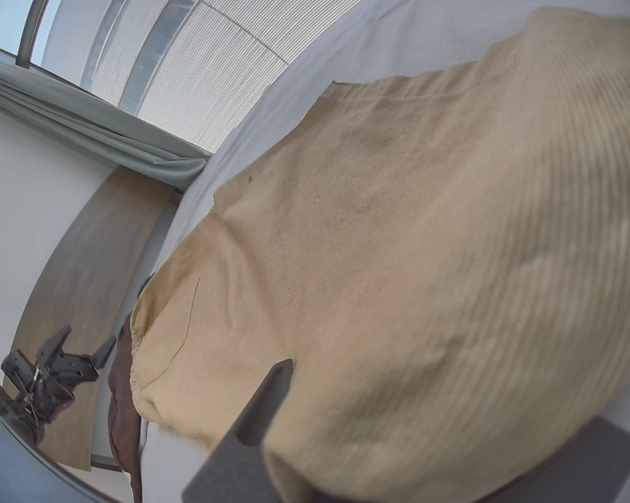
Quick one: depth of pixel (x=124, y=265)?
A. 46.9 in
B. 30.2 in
B
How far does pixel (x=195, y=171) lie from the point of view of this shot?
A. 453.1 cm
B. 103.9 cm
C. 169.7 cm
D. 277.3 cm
B
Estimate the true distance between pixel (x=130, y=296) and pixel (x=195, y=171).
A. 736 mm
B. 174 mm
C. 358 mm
A
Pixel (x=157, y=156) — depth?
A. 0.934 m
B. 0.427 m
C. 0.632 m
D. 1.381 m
A
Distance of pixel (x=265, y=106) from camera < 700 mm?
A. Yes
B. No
A
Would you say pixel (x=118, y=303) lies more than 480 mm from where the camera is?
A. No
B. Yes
B
